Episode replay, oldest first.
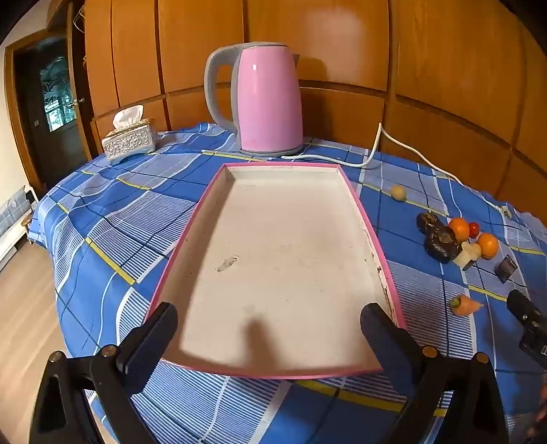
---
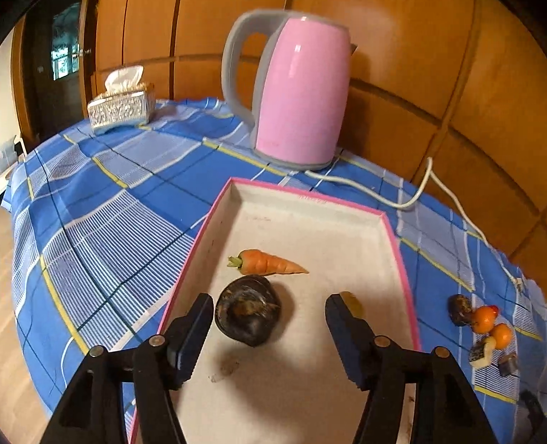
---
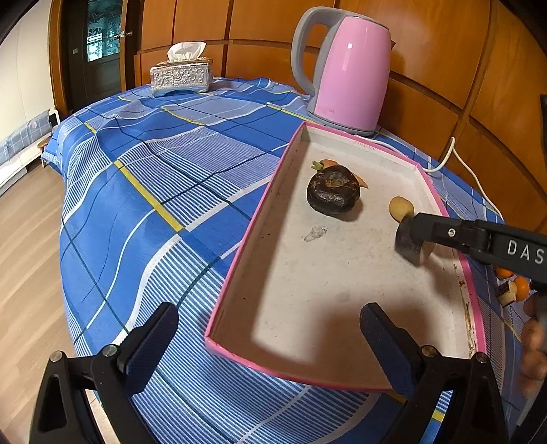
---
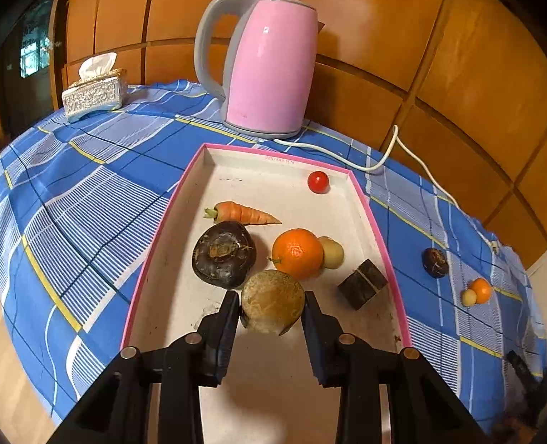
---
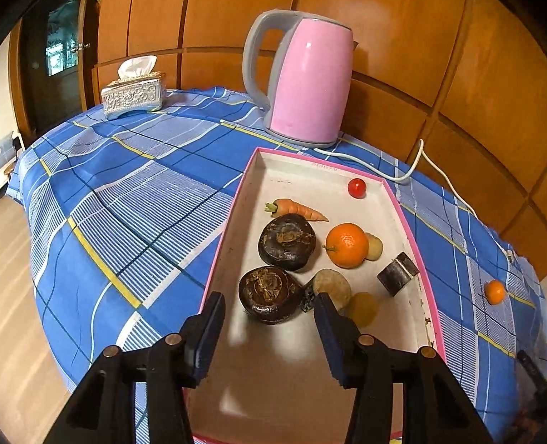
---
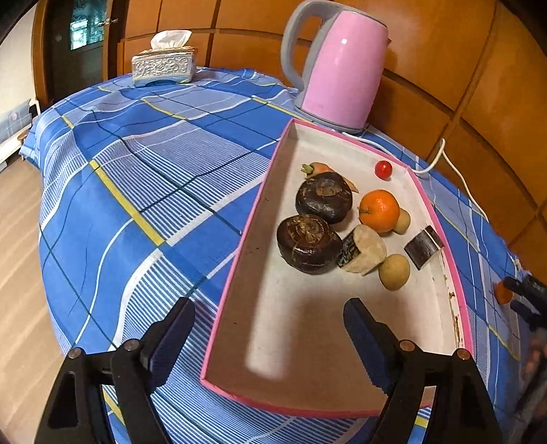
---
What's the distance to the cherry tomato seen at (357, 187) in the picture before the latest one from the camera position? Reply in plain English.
The cherry tomato seen at (357, 187) in the picture before the latest one appears at a camera distance of 27.4 centimetres.
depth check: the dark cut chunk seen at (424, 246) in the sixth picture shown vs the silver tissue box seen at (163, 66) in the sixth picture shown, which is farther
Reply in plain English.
Between the dark cut chunk seen at (424, 246) in the sixth picture shown and the silver tissue box seen at (163, 66) in the sixth picture shown, the one lying at greater depth is the silver tissue box.
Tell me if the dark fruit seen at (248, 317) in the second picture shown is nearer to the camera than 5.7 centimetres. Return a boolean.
false
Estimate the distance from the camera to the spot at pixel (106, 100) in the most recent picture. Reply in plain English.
The spot at pixel (106, 100) in the most recent picture has a depth from the camera of 30.6 centimetres.
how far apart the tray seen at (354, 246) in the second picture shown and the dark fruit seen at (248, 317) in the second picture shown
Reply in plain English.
As the crow flies, the tray seen at (354, 246) in the second picture shown to the dark fruit seen at (248, 317) in the second picture shown is 15.2 centimetres.
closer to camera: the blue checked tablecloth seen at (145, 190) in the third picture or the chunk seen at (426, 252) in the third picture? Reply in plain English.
When the blue checked tablecloth seen at (145, 190) in the third picture and the chunk seen at (426, 252) in the third picture are compared by distance to the camera, the closer is the chunk.
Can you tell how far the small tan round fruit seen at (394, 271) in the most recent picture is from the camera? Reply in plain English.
The estimated depth of the small tan round fruit seen at (394, 271) in the most recent picture from the camera is 14.1 centimetres.
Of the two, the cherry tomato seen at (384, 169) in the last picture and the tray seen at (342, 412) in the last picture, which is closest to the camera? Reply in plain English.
Out of the cherry tomato seen at (384, 169) in the last picture and the tray seen at (342, 412) in the last picture, closest to the camera is the tray.
